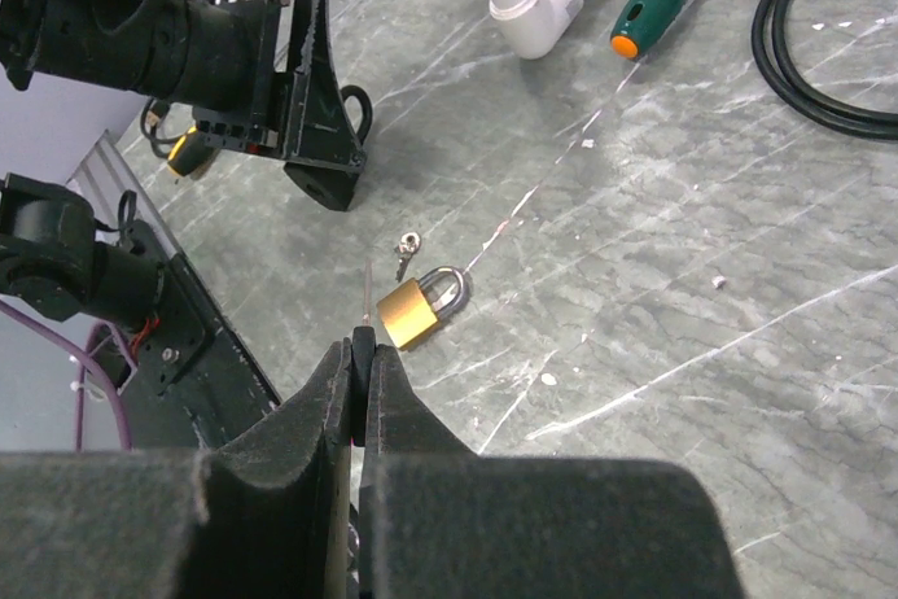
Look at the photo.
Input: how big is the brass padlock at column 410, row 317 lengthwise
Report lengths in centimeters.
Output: 5.8 centimetres
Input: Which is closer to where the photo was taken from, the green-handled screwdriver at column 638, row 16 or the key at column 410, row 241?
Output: the green-handled screwdriver
